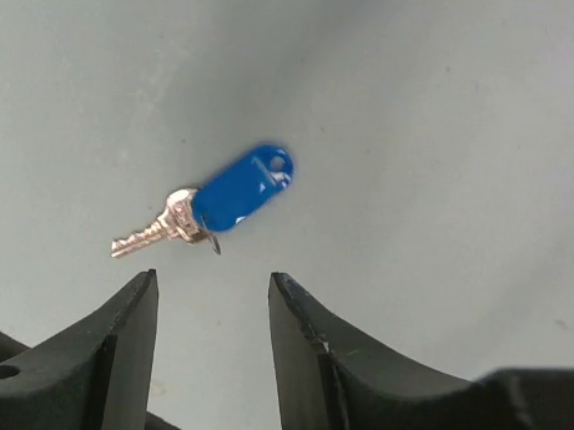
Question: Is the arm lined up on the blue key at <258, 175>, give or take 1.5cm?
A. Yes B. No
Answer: B

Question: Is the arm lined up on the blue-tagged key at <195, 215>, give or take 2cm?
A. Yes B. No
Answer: B

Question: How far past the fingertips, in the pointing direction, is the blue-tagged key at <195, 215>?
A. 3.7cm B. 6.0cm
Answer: B

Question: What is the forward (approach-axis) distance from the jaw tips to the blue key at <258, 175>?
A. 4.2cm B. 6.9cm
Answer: B

